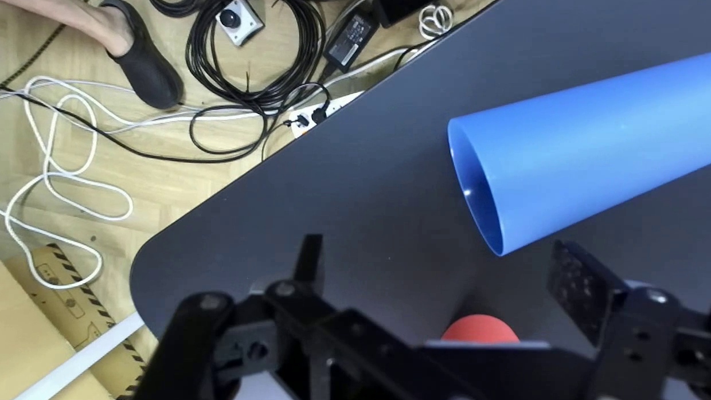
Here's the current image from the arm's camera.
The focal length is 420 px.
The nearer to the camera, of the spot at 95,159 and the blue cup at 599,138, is the blue cup at 599,138.
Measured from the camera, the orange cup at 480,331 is 11.6 in away.
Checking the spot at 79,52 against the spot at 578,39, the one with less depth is the spot at 578,39.
